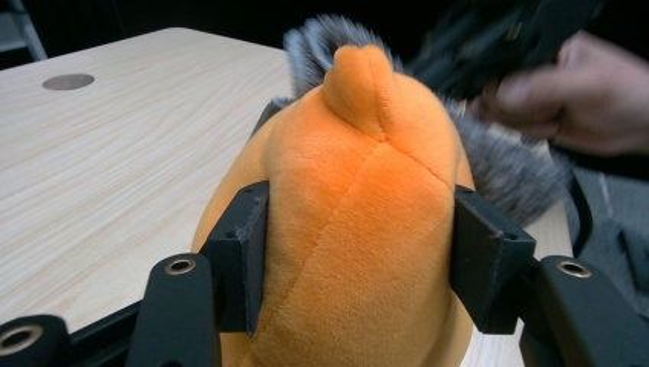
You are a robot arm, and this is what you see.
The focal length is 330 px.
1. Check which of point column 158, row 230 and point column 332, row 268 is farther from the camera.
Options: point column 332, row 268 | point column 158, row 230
point column 158, row 230
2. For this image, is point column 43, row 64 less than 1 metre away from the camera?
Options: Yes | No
Yes
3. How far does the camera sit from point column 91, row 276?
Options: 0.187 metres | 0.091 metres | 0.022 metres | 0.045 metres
0.187 metres
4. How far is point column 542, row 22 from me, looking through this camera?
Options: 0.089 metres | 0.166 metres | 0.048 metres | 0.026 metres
0.166 metres
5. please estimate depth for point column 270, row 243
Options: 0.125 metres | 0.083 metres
0.083 metres
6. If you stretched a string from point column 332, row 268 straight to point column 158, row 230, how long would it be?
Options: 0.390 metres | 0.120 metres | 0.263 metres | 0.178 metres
0.178 metres
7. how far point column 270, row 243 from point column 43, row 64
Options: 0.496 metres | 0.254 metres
0.496 metres
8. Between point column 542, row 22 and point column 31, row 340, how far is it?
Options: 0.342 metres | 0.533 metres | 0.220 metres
0.220 metres
